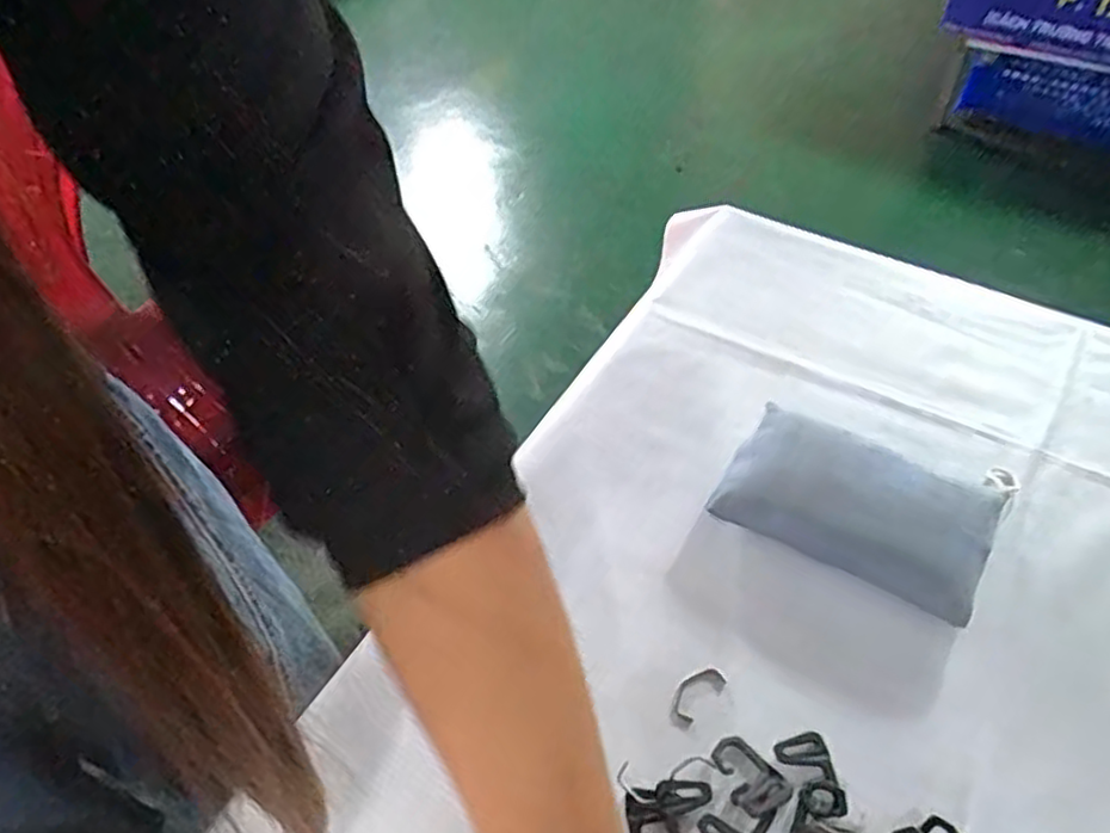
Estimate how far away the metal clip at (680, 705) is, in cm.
46.1
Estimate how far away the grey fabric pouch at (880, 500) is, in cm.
52.2
